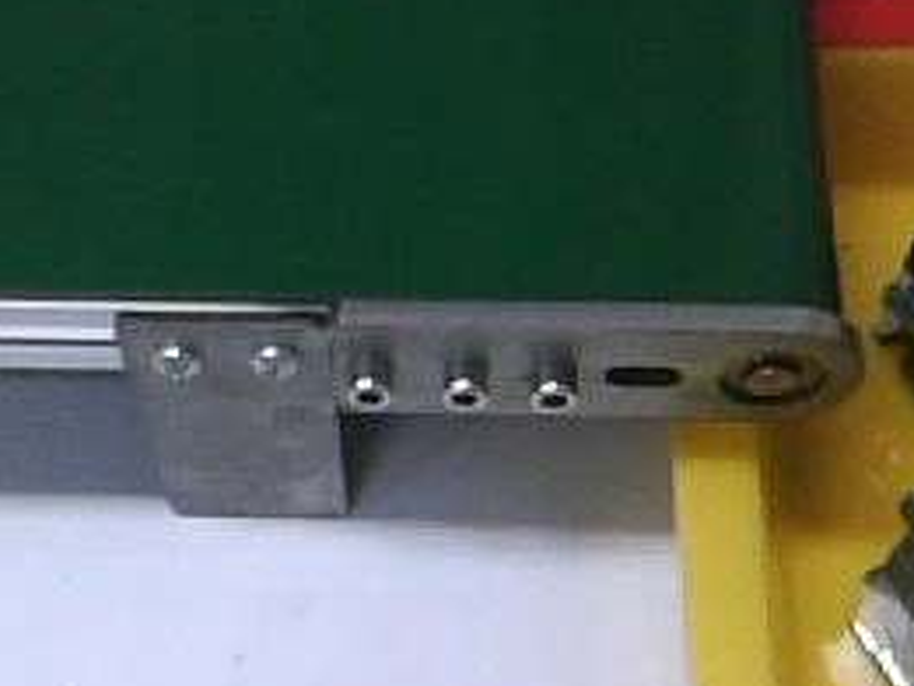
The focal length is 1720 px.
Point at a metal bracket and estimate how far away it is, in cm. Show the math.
Location: (236, 390)
Edge pixels: (147, 417), (336, 411)
Apparent span = √((336 - 147)² + (417 - 411)²) = 189 px
True span ≈ 3.2 cm
Distance = focal length · true span / apparent span = 1720 · 3.2 / 189 = 29.1 cm
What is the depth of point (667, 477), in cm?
32.8
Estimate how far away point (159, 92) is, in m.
0.28
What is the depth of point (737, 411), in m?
0.28
